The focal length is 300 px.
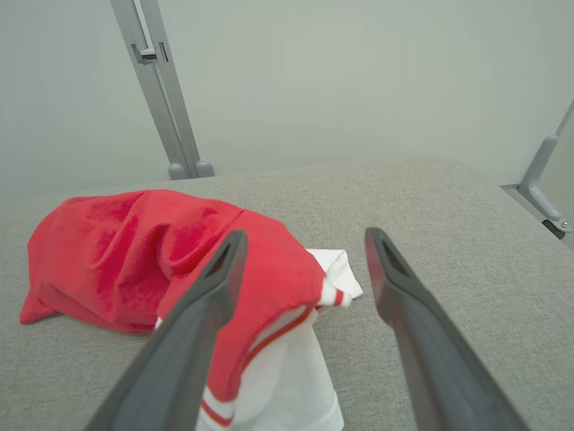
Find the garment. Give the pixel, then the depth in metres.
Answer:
[121, 257], 0.221 metres

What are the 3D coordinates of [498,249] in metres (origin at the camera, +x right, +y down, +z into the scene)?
(0.231, 0.038, 0.312)

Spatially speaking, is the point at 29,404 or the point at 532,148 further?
the point at 532,148

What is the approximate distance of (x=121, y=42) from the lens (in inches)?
21.86

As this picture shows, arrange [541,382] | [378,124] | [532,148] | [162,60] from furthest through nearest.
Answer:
1. [532,148]
2. [378,124]
3. [162,60]
4. [541,382]

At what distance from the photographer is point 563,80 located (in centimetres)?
65.4

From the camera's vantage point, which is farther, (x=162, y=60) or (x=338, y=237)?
(x=162, y=60)

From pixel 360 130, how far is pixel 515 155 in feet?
1.521

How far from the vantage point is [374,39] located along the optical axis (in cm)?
58.3

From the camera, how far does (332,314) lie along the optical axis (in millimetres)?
258

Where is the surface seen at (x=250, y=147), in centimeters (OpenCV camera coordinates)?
(-8.7, -16.4, 71.7)

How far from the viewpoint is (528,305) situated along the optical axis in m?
0.260

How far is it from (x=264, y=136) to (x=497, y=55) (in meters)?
0.542

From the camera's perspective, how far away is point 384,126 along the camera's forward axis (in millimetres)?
705

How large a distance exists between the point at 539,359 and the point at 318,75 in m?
0.587

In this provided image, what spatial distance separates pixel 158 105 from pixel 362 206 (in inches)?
20.01

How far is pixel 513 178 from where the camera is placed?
0.837 metres

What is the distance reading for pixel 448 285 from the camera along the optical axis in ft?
0.914
